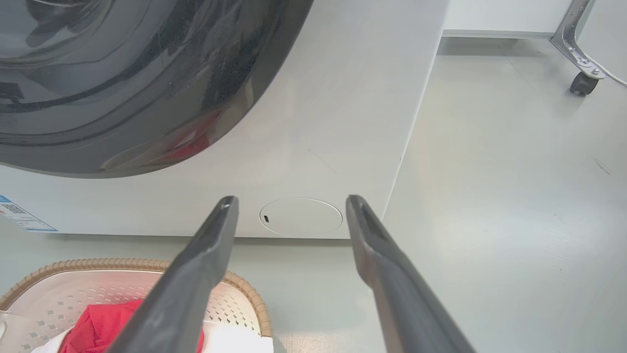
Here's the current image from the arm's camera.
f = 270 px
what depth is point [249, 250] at 455 millimeters.
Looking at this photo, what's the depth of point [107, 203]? 376 millimeters.
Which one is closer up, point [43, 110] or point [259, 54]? Point [259, 54].
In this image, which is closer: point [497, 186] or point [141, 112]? Point [141, 112].
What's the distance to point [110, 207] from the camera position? 383 millimeters.
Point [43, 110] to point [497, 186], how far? 655 millimeters.
